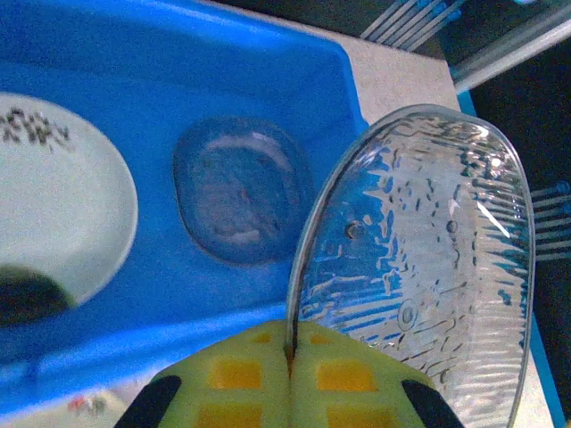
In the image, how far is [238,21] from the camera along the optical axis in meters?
0.265

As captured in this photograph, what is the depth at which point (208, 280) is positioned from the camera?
30.3cm

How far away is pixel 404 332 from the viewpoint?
0.453ft

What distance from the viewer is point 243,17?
10.63 inches

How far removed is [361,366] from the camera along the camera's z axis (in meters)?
0.069

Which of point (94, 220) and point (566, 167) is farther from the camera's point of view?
point (566, 167)

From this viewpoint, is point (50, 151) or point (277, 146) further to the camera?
point (277, 146)

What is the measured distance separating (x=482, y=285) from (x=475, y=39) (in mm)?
581

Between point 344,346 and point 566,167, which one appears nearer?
point 344,346

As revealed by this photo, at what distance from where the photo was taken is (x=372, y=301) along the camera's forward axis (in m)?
0.130

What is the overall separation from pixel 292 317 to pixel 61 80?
292mm

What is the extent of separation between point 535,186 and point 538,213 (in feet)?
0.153

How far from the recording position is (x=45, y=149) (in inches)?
9.65

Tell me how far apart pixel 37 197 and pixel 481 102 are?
0.722 metres

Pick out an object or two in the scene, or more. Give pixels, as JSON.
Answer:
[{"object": "clear glass plate", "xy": [419, 268]}]

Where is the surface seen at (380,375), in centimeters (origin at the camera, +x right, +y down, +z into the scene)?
(1.8, 3.0, 6.4)

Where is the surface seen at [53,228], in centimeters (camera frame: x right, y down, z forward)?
(-16.0, 1.0, 23.7)

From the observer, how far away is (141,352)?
20.2 cm
